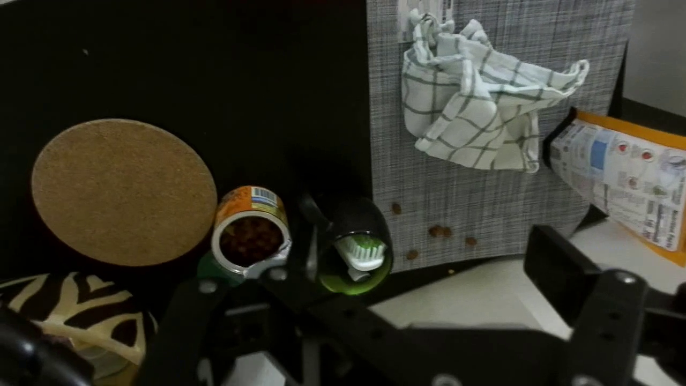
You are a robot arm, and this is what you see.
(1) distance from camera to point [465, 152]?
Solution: As far as I can tell, point [465, 152] is 45.2 cm from the camera.
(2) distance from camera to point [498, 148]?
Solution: As far as I can tell, point [498, 148] is 47.0 cm from the camera.
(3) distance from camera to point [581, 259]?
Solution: As far as I can tell, point [581, 259] is 12.6 cm from the camera.
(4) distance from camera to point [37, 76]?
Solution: As far as I can tell, point [37, 76] is 37.4 cm from the camera.
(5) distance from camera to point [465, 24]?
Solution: As far as I can tell, point [465, 24] is 43.4 cm from the camera.
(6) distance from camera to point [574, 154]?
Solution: As far as I can tell, point [574, 154] is 48.3 cm from the camera.
